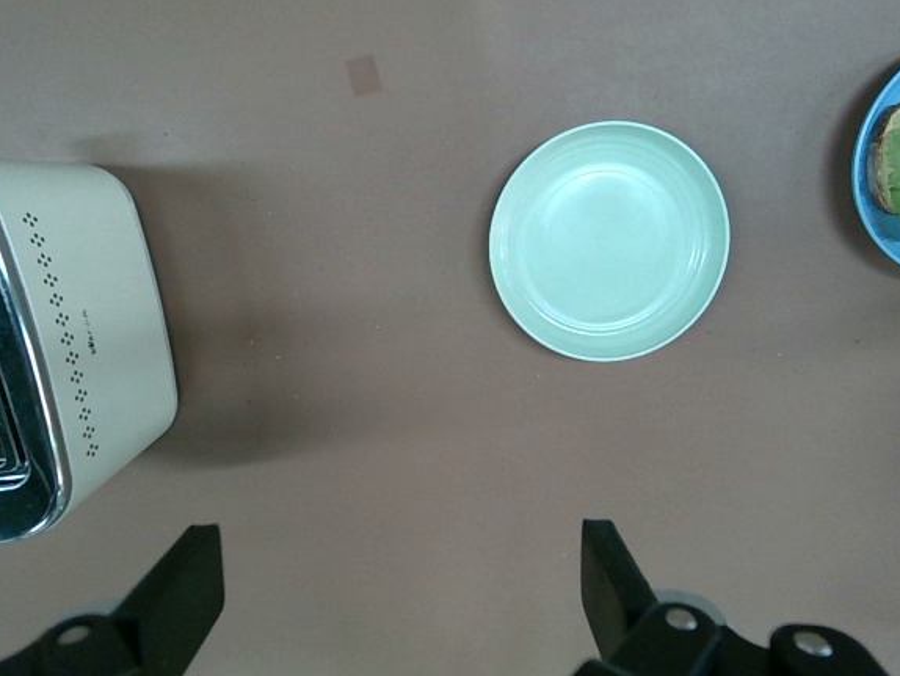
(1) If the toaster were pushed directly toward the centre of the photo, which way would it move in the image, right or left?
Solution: right
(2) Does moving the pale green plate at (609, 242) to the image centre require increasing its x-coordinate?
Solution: no
